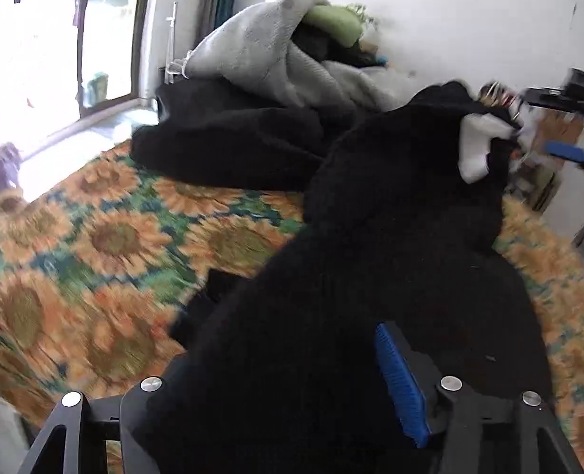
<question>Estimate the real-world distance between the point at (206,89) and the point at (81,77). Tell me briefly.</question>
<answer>About 219.6 cm.</answer>
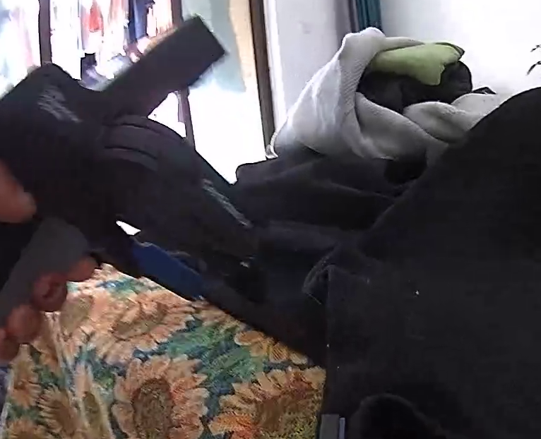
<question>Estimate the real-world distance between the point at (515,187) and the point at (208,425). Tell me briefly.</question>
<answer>About 27.6 cm.</answer>
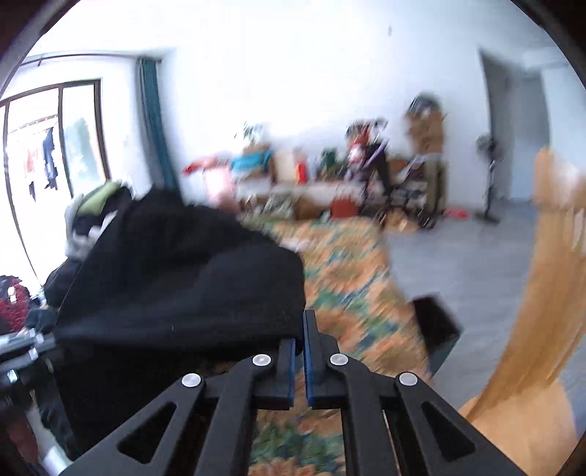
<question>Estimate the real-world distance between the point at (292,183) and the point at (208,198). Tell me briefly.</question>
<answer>About 107.5 cm.</answer>
